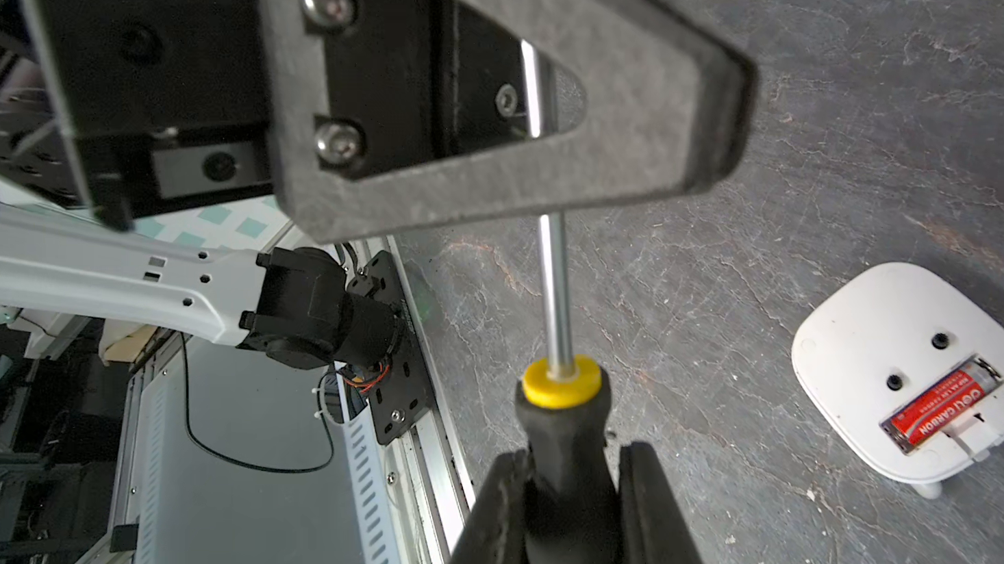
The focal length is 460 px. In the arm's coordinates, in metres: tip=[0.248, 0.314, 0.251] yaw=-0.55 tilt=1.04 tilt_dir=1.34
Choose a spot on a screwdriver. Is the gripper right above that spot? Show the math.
Screwdriver: at (560, 382)
Going straight down, the gripper lands at: (762, 493)
Gap right in the picture ≈ 0.009 m, after correcting for the viewing angle (in raw pixels, the point is left of the landing spot)
Gap up in the picture ≈ 0.015 m
Picture right, in the arm's axes = (cos(yaw), sin(yaw)) = (cos(-0.55), sin(-0.55)) = (0.853, -0.523)
Picture up, in the arm's axes = (-sin(yaw), cos(yaw)) = (0.523, 0.853)
Move = gap right × picture right + gap up × picture up = 0.009 × (0.853, -0.523) + 0.015 × (0.523, 0.853) = (0.016, 0.008) m
Goal = tip + move = (0.248, 0.314) + (0.016, 0.008) = (0.264, 0.322) m
Distance to move = √(0.016² + 0.008²) = 0.018 m
Lined up (within 0.02 m)? 0.018 < 0.02, so yes
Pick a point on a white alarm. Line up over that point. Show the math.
White alarm: at (913, 376)
Going straight down, the gripper lands at: (762, 493)
Gap right in the picture ≈ 0.088 m
Gap up in the picture ≈ 0.049 m
Picture right, in the arm's axes = (cos(yaw), sin(yaw)) = (cos(-0.55), sin(-0.55)) = (0.853, -0.523)
Picture up, in the arm's axes = (-sin(yaw), cos(yaw)) = (0.523, 0.853)
Move = gap right × picture right + gap up × picture up = 0.088 × (0.853, -0.523) + 0.049 × (0.523, 0.853) = (0.101, -0.004) m
Goal = tip + move = (0.248, 0.314) + (0.101, -0.004) = (0.349, 0.310) m
Distance to move = √(0.101² + (-0.004)²) = 0.101 m
Lined up before moving (within 0.02 m)? 0.101 ≥ 0.02, so no
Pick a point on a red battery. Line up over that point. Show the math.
Red battery: at (942, 408)
Going straight down, the gripper lands at: (762, 493)
Gap right in the picture ≈ 0.096 m
Gap up in the picture ≈ 0.034 m
Picture right, in the arm's axes = (cos(yaw), sin(yaw)) = (cos(-0.55), sin(-0.55)) = (0.853, -0.523)
Picture up, in the arm's axes = (-sin(yaw), cos(yaw)) = (0.523, 0.853)
Move = gap right × picture right + gap up × picture up = 0.096 × (0.853, -0.523) + 0.034 × (0.523, 0.853) = (0.100, -0.021) m
Goal = tip + move = (0.248, 0.314) + (0.100, -0.021) = (0.348, 0.293) m
Distance to move = √(0.100² + (-0.021)²) = 0.102 m
Lined up before moving (within 0.02 m)? 0.102 ≥ 0.02, so no
